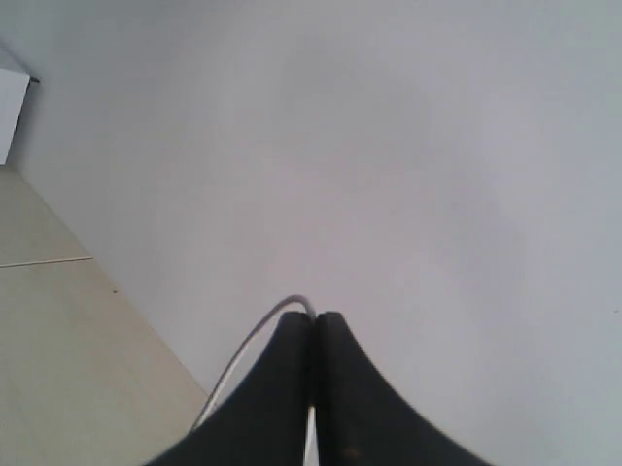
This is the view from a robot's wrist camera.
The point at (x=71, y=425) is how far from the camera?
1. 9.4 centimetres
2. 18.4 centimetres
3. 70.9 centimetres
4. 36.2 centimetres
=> 3
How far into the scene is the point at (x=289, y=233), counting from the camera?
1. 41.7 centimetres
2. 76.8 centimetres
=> 2
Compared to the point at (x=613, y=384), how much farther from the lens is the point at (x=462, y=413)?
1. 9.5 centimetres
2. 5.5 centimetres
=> 1
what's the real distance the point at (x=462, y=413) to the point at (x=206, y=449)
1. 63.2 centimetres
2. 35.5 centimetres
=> 1
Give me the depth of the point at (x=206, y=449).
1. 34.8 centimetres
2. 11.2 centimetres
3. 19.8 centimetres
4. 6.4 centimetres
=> 4
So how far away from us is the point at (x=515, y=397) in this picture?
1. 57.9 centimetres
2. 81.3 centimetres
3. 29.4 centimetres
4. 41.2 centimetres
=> 1
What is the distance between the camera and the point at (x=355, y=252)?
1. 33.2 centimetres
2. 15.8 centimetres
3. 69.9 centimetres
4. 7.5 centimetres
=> 3
